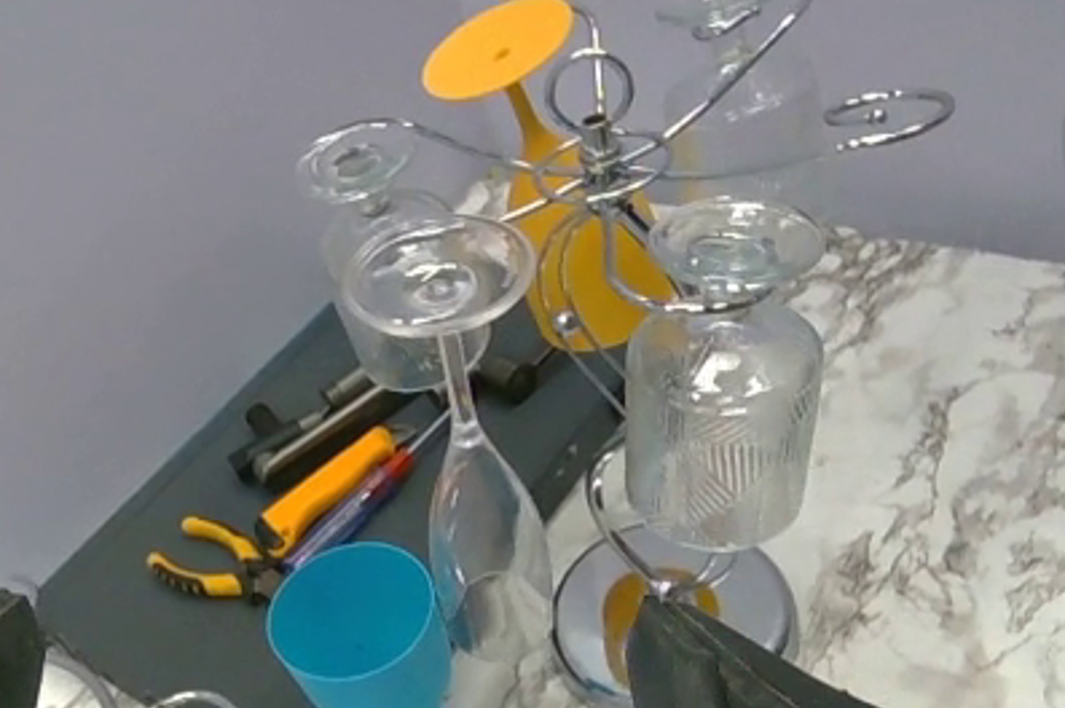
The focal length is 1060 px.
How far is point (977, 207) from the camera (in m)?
0.812
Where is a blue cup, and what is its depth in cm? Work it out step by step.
Position in the image: (355, 618)
Edge pixels: (303, 691), (432, 595)
Size in the image = √((432 - 303)² + (691 - 595)²) = 161 px
Physical size ≈ 8.2 cm
Depth = focal length · physical size / size in the image = 1060 · 8.2 / 161 = 54.0 cm
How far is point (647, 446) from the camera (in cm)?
38.3
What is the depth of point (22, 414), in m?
0.766
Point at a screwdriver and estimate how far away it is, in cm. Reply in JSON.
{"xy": [374, 492], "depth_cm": 72.4}
